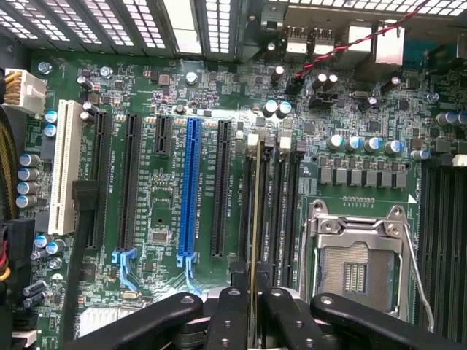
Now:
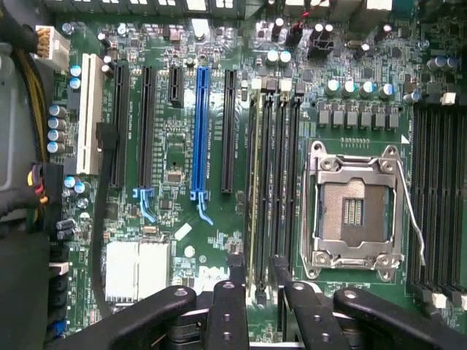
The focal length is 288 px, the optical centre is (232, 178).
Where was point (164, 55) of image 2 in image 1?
[151, 100]
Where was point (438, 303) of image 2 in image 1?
out of view
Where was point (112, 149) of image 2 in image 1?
[89, 209]
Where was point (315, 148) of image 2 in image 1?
[315, 207]
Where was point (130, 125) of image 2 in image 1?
[111, 176]
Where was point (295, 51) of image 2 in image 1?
[295, 100]
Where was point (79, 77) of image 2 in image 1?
[54, 124]
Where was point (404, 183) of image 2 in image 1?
[411, 247]
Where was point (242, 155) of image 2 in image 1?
[235, 213]
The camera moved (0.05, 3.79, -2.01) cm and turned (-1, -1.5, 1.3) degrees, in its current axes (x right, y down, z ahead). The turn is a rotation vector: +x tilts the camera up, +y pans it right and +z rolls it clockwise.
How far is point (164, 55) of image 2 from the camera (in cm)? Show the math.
In image 1: (151, 100)
Lens distortion: small
Corrected for the turn = (151, 100) rotated by (1, 1.5, -1.3) degrees = (157, 97)
Disparity in y = 97 - 55 = 42 px
Pixels from centre = 97 - 178 = -81 px
Depth = (focal length × move down - pixels from centre × move ahead) / disparity = (288 × 3.79 - (-81) × (-2.01)) / 42 = (1091.52 - 162.81) / 42 = 928.71 / 42 = 22.1 cm
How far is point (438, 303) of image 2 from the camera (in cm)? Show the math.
In image 1: out of view, so can't triangulate
Estimated depth ≈ 19.8 cm
